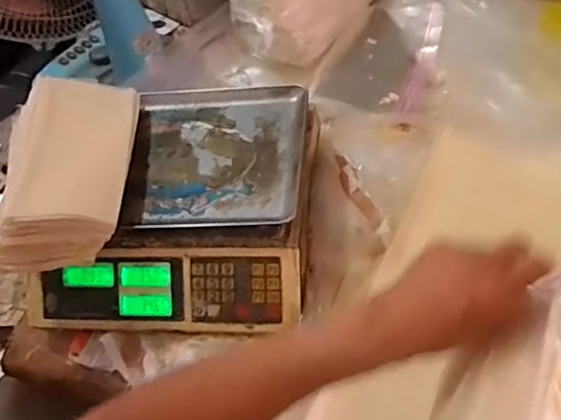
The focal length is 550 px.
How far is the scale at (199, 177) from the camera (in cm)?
70.3
